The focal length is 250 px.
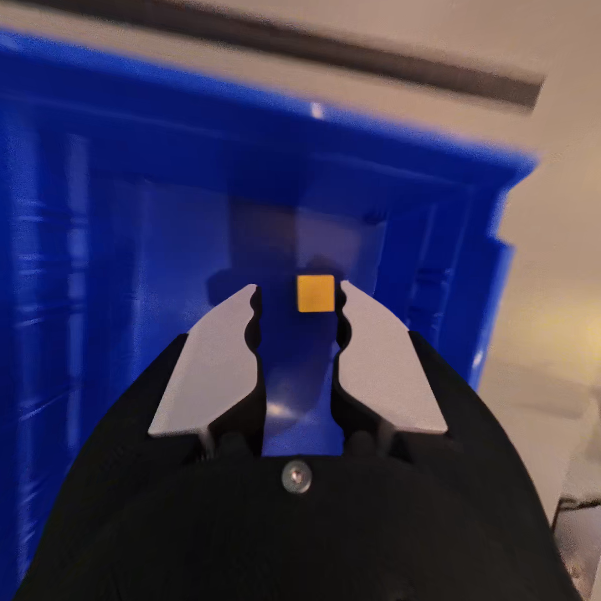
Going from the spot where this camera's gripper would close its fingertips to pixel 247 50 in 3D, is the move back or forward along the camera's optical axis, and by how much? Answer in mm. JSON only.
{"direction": "forward", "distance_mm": 28}

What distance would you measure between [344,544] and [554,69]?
12.92 inches

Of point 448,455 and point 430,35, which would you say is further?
point 430,35

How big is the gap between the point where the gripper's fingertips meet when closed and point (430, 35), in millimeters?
213

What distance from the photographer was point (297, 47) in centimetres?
17.6

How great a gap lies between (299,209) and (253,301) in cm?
10.2

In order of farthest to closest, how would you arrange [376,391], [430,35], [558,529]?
[558,529]
[430,35]
[376,391]

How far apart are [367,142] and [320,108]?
0.076 feet

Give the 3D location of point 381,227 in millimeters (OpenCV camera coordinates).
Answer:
(64, -58, 199)

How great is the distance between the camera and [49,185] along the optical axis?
11.6 centimetres

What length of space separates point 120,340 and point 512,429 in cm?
35.2

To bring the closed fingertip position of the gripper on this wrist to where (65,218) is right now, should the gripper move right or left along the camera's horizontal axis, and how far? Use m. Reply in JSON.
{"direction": "left", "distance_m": 0.116}

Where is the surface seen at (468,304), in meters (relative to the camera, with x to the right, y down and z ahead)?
(0.080, 0.002, 0.119)

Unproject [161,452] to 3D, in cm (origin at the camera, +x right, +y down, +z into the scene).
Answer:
(-3.2, 3.5, 5.8)

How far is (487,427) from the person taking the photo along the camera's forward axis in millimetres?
63

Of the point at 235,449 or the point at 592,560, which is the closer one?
the point at 235,449

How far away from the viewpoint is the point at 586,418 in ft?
0.93

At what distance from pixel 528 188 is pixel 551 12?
12.4 cm

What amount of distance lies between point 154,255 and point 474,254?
0.20 metres

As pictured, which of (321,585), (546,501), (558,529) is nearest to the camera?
(321,585)

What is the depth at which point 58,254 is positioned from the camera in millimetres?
125

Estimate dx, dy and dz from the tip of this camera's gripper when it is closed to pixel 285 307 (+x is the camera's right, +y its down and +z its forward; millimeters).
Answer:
(-10, 12, 57)

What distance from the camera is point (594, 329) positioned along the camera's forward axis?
0.23 meters

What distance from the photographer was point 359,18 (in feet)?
0.58

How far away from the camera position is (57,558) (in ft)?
0.14

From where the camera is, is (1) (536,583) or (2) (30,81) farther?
(2) (30,81)

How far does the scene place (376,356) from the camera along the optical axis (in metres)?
0.08
